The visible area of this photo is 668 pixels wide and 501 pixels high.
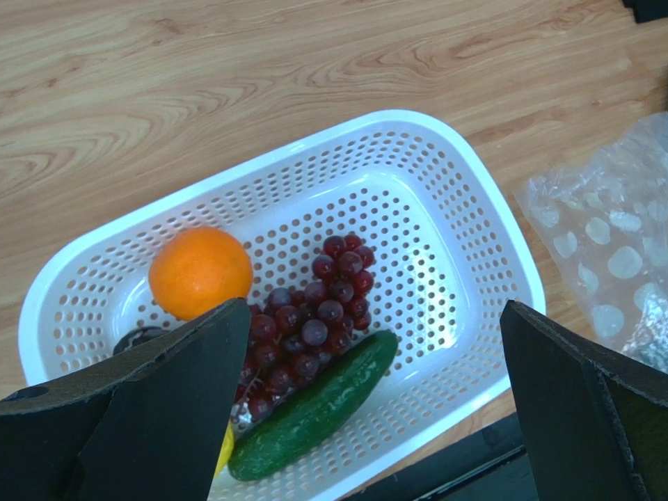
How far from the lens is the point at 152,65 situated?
0.437 metres

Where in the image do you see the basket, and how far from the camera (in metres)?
(469, 208), 0.385 metres

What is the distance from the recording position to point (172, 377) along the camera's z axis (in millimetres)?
97

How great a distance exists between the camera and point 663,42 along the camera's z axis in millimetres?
498

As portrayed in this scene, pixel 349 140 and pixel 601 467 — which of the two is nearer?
pixel 601 467

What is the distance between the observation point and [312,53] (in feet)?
1.487

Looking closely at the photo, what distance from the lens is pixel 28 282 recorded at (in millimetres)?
400

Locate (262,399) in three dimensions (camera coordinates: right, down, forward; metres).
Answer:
(-0.055, 0.116, 0.358)

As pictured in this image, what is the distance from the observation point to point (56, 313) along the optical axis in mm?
330

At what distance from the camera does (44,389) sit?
0.267 feet

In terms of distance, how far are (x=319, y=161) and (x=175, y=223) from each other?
0.401 ft

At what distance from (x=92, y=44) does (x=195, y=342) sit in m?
0.430

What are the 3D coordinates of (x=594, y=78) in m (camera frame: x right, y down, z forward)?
(0.294, -0.195, 0.482)

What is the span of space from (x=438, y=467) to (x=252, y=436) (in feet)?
0.595

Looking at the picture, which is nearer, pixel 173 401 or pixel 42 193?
pixel 173 401

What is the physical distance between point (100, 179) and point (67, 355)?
16.0cm

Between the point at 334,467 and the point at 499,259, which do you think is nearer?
the point at 334,467

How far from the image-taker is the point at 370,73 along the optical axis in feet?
1.497
